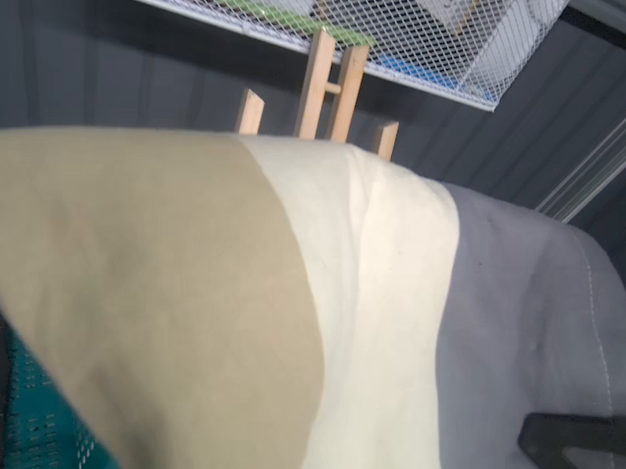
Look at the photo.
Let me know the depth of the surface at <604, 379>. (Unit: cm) 18.5
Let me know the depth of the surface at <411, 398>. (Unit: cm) 15.6
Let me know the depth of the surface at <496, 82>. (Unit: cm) 40.3
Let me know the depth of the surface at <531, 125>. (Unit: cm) 64.8
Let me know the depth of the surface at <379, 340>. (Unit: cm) 14.8
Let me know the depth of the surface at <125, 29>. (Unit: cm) 37.7
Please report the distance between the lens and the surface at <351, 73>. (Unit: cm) 31.9
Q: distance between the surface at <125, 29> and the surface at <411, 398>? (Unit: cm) 40.5
